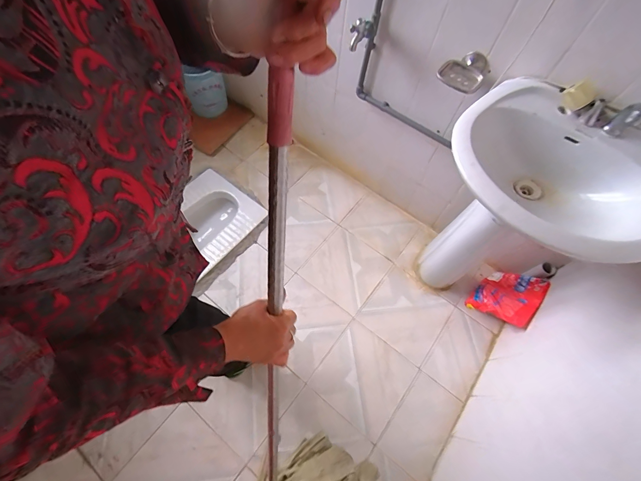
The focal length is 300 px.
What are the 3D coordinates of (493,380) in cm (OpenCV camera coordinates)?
(61.0, 49.4, 107.4)

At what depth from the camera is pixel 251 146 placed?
1.61 m

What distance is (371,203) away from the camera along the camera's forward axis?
4.835 ft

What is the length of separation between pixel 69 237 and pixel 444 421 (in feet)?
4.00

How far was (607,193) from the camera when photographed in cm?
68.8

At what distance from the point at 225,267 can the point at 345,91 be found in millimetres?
868

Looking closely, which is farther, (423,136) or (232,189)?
(232,189)

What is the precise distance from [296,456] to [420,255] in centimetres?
89.3

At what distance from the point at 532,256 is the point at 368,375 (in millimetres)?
752

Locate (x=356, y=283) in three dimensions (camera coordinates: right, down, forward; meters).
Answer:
(0.152, 0.183, 1.292)

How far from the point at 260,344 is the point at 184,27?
38.9cm

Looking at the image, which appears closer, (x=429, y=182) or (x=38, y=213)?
(x=38, y=213)

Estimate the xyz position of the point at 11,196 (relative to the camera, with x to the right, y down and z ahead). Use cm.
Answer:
(-15.6, -2.2, 15.4)

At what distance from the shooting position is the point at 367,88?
44.09 inches

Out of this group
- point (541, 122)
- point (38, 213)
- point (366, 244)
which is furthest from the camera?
point (366, 244)

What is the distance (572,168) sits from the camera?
0.74 meters

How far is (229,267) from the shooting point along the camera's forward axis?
130.0cm

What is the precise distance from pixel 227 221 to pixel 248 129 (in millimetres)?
582

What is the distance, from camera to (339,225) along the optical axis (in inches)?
56.26

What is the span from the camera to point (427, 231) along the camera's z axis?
140.0 centimetres

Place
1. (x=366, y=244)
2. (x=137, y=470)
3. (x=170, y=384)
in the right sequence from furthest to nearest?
(x=366, y=244) > (x=137, y=470) > (x=170, y=384)

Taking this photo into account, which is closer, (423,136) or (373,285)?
(423,136)

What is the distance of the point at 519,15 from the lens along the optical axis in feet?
2.43
